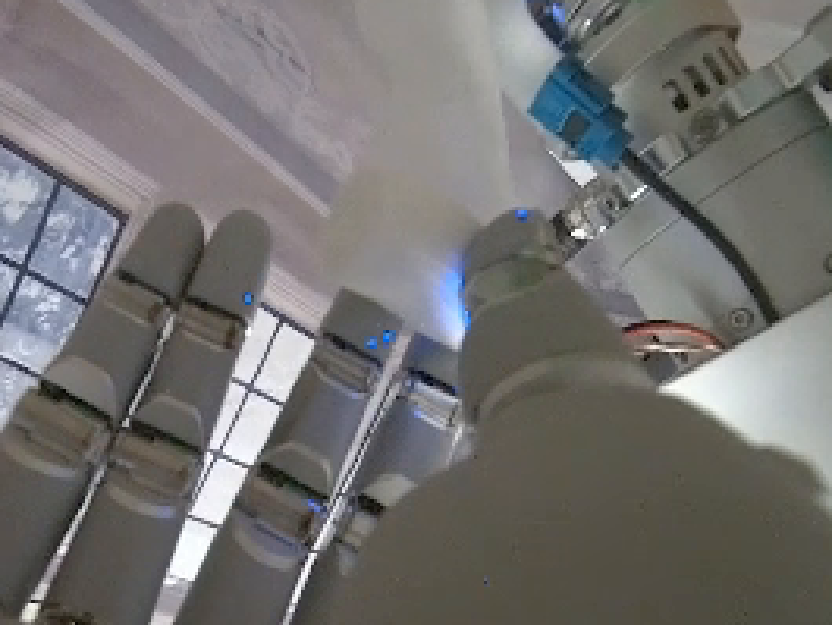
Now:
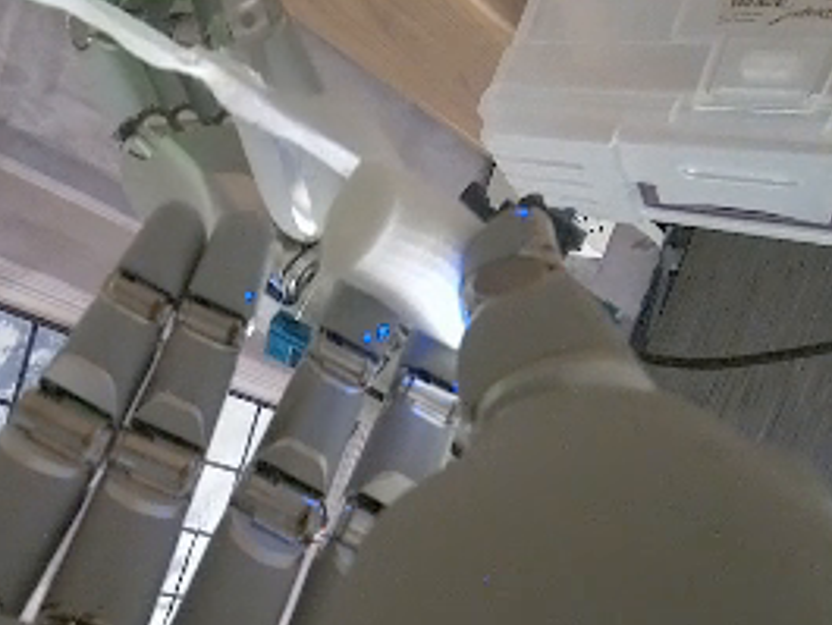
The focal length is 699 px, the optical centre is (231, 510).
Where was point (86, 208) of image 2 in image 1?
[134, 61]
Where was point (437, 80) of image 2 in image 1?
out of view
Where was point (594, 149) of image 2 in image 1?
hidden
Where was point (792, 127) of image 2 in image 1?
out of view
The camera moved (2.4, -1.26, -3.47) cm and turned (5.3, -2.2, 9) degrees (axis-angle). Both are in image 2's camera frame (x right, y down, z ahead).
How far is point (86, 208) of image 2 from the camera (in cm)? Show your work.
Match in image 1: (134, 61)
Lens distortion: small, but non-square pixels can throw off triangulation
Depth ≈ 56.2 cm
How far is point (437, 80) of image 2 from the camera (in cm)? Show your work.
Match in image 1: out of view, so can't triangulate
Depth ≈ 63.6 cm
